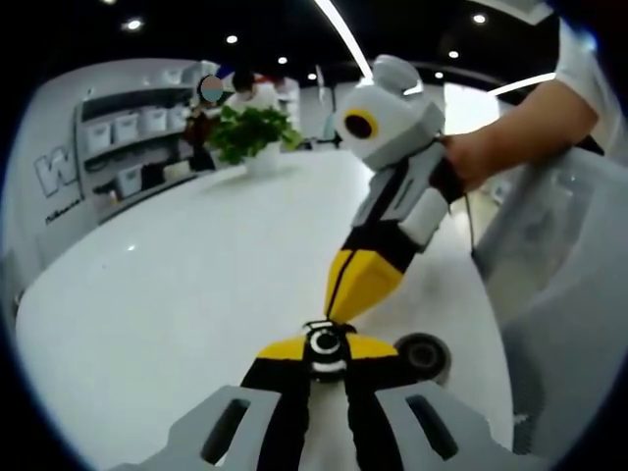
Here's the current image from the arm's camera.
Prompt: Quick one: the small metal wheel at pixel x=325, y=346 or the spot at pixel x=350, y=163, which is farther out from the camera? Format: JSON
Response: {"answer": "spot at pixel x=350, y=163"}

Prompt: If you measured from the camera, would the spot at pixel x=462, y=285 or the spot at pixel x=252, y=204 be closer? Format: JSON
Response: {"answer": "spot at pixel x=462, y=285"}

Prompt: The spot at pixel x=193, y=234 closer than the spot at pixel x=197, y=286? Format: JSON
Response: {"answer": false}

Prompt: Depth of the spot at pixel x=463, y=138 from the viewer, in millimetres? Format: JSON
Response: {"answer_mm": 134}

Prompt: What distance is the spot at pixel x=235, y=345 from the camera at, in millimetres? Format: JSON
Response: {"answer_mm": 139}

